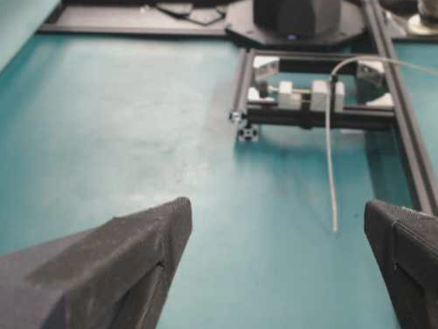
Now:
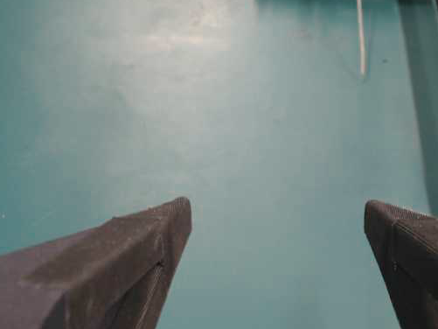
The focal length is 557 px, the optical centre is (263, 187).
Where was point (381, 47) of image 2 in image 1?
[352, 201]
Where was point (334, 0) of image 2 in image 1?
[307, 154]
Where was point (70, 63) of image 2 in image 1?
[59, 225]
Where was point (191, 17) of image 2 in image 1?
[174, 175]
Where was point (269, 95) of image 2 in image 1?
[247, 254]
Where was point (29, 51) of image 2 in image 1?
[20, 213]
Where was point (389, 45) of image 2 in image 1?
[359, 198]
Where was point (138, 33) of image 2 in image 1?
[124, 193]
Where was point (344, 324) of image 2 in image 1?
out of view
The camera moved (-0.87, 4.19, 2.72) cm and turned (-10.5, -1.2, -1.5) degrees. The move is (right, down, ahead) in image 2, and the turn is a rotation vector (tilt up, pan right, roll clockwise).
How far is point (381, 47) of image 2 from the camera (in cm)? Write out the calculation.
Match in image 1: (352, 201)
Lens distortion: small
With the camera's turn undone = (352, 201) rotated by (10.5, 1.2, 1.5) degrees = (366, 101)
Disparity in y = 101 − 47 = 54 px
Pixels from centre = 101 − 187 = -86 px
Depth = (focal length × move down − pixels from centre × move ahead) / disparity = (557 × 4.19 − (-86) × 2.72) / 54 = (2333.83 − (-233.92)) / 54 = 2567.75 / 54 = 47.6 cm
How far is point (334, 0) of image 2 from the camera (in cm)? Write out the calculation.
Match in image 1: (307, 154)
Lens distortion: small
With the camera's turn undone = (307, 154) rotated by (10.5, 1.2, 1.5) degrees = (322, 50)
Disparity in y = 50 − 0 = 50 px
Pixels from centre = 50 − 187 = -137 px
Depth = (focal length × move down − pixels from centre × move ahead) / disparity = (557 × 4.19 − (-137) × 2.72) / 50 = (2333.83 − (-372.64)) / 50 = 2706.47 / 50 = 54.1 cm
